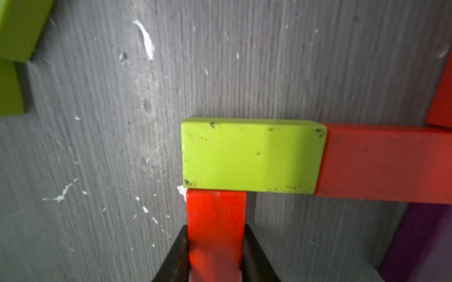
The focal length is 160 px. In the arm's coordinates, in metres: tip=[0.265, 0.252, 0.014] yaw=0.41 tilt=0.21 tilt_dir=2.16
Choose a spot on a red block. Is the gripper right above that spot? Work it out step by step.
Red block: pixel (215, 209)
Going straight down, the gripper lands at: (218, 232)
Error right in the picture ≈ -0.001 m
Error up in the picture ≈ 0.027 m
Picture right, in the arm's axes = (cos(yaw), sin(yaw)) = (cos(0.41), sin(0.41)) = (0.917, 0.399)
Picture up, in the arm's axes = (-sin(yaw), cos(yaw)) = (-0.399, 0.917)
Move = error right × picture right + error up × picture up = -0.001 × (0.917, 0.399) + 0.027 × (-0.399, 0.917) = (-0.012, 0.024) m
New position = tip + move = (0.265, 0.252) + (-0.012, 0.024) = (0.253, 0.276) m
Distance to move = √((-0.012)² + 0.024²) = 0.027 m
Lined up (within 0.02 m)? 0.027 ≥ 0.02, so no
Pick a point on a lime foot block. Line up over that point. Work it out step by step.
Lime foot block: pixel (244, 155)
Going straight down, the gripper lands at: (218, 232)
Error right in the picture ≈ 0.011 m
Error up in the picture ≈ 0.052 m
Picture right, in the arm's axes = (cos(yaw), sin(yaw)) = (cos(0.41), sin(0.41)) = (0.917, 0.399)
Picture up, in the arm's axes = (-sin(yaw), cos(yaw)) = (-0.399, 0.917)
Move = error right × picture right + error up × picture up = 0.011 × (0.917, 0.399) + 0.052 × (-0.399, 0.917) = (-0.011, 0.052) m
New position = tip + move = (0.265, 0.252) + (-0.011, 0.052) = (0.254, 0.304) m
Distance to move = √((-0.011)² + 0.052²) = 0.053 m
Lined up before the move (within 0.02 m)? 0.053 ≥ 0.02, so no
